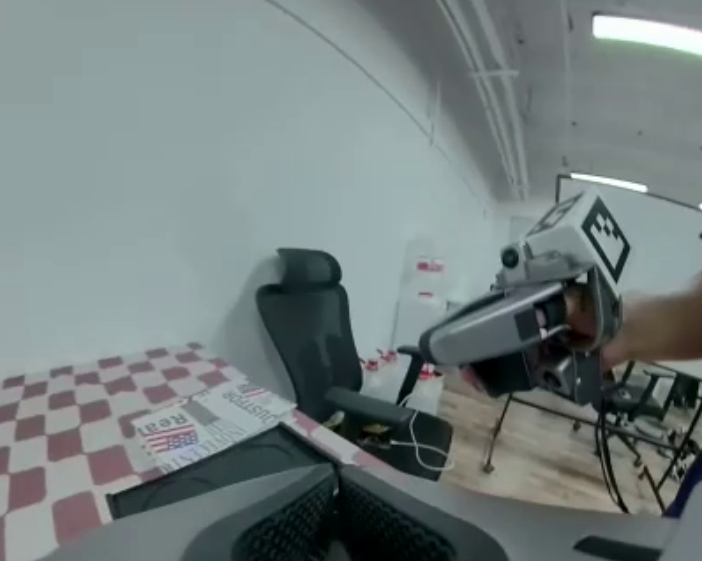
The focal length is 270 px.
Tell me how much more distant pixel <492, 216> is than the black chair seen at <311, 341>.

126.0 inches

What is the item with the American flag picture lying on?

It is lying on the checkered tablecloth.

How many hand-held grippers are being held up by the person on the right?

Just one.

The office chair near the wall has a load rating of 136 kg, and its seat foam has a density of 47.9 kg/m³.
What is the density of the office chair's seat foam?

The seat foam has a density of 47.9 kg/m³.

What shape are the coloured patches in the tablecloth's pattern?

They are roughly square, like a checkerboard.

